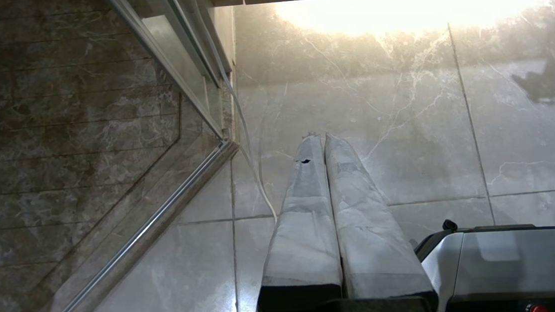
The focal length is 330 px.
Q: The floor at 398,125 and the point at 190,80: which one is nearer to the camera?
A. the point at 190,80 B. the floor at 398,125
A: A.
Q: What depth does the camera see the point at 264,233 at?
A. 49.1 centimeters B. 104.6 centimeters C. 71.6 centimeters
A: C.
Q: What's the camera's distance to the point at 162,281?
A. 69.3 centimeters B. 18.0 centimeters C. 9.2 centimeters D. 35.3 centimeters
A: A.
Q: Pick the nearer of the point at 478,249 and the point at 552,47.
A. the point at 552,47 B. the point at 478,249
A: B.
